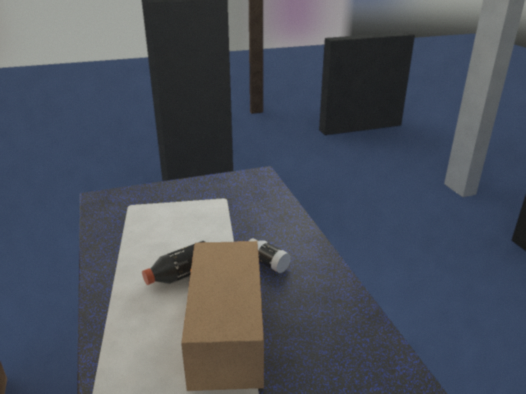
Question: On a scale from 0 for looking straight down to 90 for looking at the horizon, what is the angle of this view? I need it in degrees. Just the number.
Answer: 60

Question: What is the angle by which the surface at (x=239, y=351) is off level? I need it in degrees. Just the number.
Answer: 90

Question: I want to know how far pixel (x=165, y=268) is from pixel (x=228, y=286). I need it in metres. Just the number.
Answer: 0.183

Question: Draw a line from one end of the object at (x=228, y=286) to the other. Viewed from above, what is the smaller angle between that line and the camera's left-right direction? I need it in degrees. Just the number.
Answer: 87

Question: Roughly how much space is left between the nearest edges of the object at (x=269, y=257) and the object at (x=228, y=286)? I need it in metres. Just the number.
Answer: 0.041

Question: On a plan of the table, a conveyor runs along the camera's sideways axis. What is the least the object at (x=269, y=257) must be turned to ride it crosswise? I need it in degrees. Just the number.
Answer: 47

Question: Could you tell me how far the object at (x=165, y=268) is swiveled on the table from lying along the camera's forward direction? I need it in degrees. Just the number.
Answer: 55

